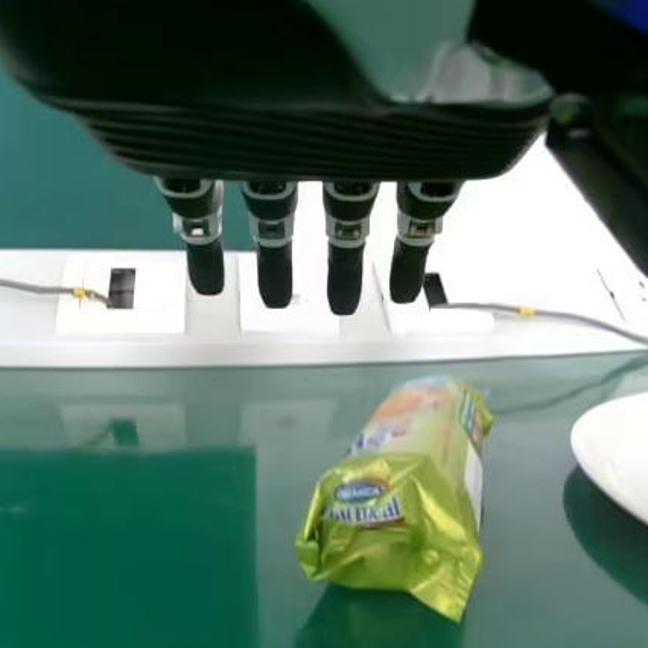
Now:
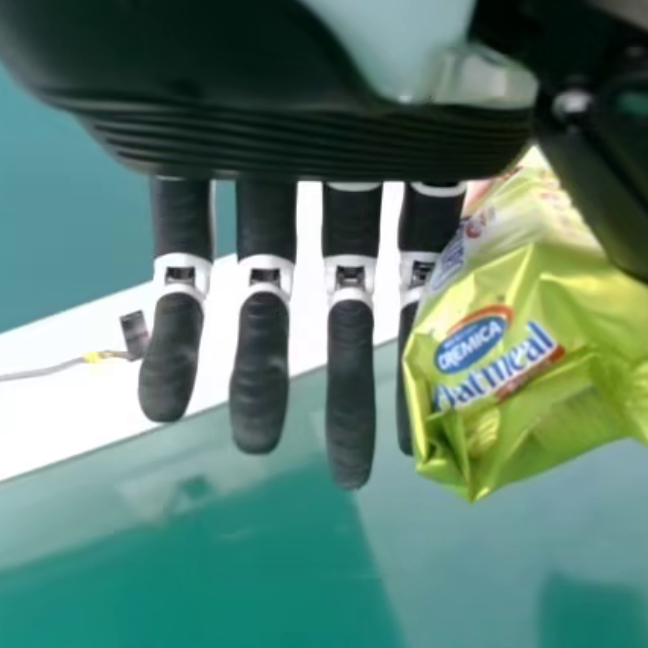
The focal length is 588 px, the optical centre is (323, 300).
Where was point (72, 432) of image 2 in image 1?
[40, 349]
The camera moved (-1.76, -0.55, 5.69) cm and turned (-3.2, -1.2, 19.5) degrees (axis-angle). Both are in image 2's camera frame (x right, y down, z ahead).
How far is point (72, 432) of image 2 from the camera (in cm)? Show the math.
In image 1: (40, 349)
Lens distortion: too large to triangulate
Estimated depth: about 34.9 cm
